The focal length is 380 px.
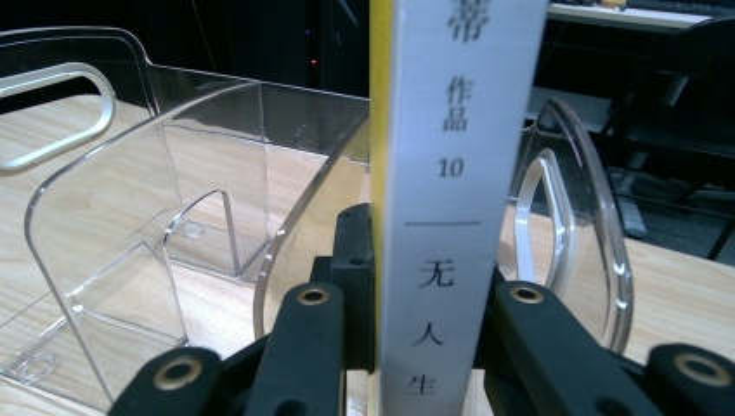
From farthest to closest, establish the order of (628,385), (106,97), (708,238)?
(708,238) > (106,97) > (628,385)

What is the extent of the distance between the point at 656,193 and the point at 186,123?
2030 millimetres

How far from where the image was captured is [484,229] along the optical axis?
0.187 ft

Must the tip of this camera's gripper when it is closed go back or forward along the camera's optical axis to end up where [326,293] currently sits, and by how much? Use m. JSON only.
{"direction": "back", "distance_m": 0.039}

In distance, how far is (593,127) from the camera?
150.8cm

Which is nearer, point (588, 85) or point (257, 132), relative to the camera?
point (257, 132)

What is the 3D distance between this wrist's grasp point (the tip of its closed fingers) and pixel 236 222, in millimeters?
159

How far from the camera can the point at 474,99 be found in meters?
0.048

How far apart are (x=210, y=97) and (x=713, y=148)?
152.3 cm

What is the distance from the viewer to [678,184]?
1.741 metres

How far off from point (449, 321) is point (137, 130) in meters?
0.143

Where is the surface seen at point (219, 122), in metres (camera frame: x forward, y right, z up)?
(0.198, -0.078, 0.045)

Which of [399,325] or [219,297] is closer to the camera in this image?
[399,325]

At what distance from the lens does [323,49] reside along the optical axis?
1435 millimetres

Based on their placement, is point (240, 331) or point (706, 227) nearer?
point (240, 331)

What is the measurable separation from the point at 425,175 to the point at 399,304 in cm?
2.3

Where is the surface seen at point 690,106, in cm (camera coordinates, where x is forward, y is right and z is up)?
(147.5, 127.7, 39.9)

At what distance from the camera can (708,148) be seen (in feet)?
3.838

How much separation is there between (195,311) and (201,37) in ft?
4.375

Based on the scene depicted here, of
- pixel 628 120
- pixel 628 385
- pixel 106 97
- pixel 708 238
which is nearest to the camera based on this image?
pixel 628 385

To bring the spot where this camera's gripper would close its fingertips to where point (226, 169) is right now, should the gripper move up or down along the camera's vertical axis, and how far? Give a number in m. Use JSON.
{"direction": "up", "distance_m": 0.029}

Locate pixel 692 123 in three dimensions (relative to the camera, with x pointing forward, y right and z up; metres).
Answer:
(1.331, 1.159, 0.298)

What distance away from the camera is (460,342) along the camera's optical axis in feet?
0.222

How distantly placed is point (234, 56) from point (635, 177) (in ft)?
5.935

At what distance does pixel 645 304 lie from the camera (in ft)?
0.875

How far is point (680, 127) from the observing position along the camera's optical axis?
1.289m

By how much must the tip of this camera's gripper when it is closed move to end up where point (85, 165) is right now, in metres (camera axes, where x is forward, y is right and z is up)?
(0.016, -0.105, 0.021)
